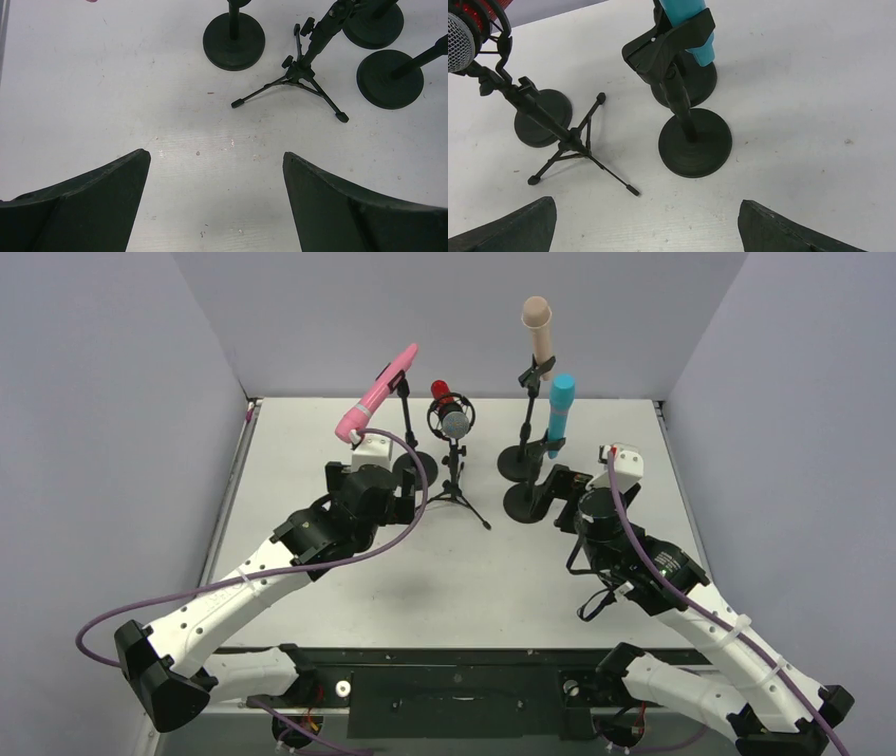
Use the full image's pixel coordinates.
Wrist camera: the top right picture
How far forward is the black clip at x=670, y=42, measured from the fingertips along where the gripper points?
0.166 meters.
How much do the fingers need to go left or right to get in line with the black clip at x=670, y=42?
Right 0.019 meters.
